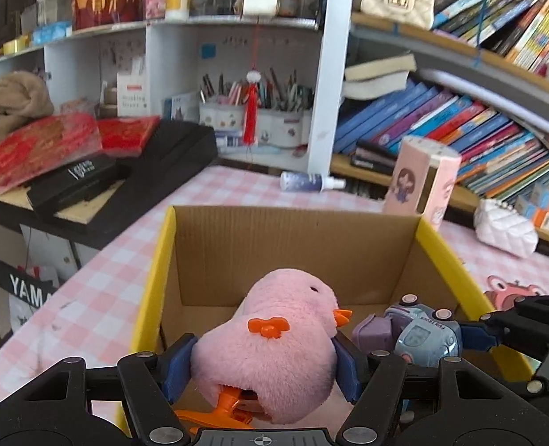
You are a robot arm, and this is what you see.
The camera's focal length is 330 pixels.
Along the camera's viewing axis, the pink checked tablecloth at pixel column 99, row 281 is 34.1 centimetres out.
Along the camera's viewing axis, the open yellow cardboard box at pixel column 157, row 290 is 19.4 centimetres out.
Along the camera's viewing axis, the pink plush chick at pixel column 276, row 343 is 11.0 centimetres out.
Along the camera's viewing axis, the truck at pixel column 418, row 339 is 16.8 centimetres out.
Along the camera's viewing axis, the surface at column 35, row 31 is 69.7 centimetres out.
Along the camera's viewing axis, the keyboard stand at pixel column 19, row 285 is 82.2 centimetres out.
